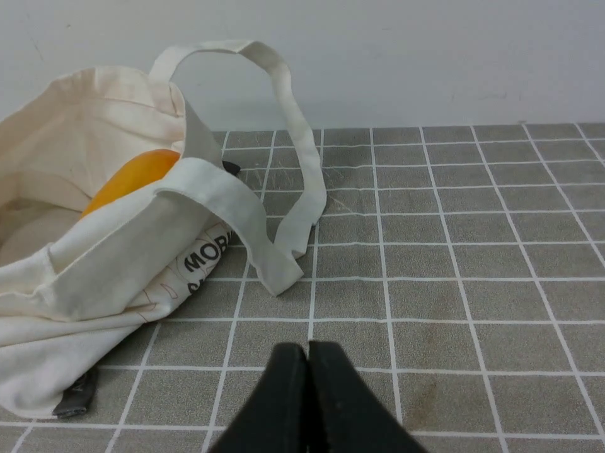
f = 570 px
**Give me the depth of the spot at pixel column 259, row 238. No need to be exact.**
Roughly 341 millimetres

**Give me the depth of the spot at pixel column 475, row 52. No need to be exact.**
Roughly 538 millimetres

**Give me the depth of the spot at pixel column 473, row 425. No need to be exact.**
Roughly 294 millimetres

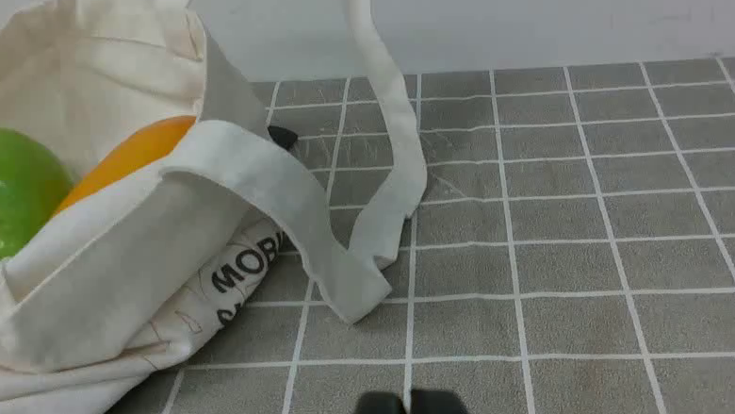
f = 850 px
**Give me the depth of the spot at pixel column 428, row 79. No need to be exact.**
Roughly 587 millimetres

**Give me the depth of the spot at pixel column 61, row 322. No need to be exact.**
Roughly 314 millimetres

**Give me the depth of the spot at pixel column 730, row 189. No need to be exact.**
Roughly 442 millimetres

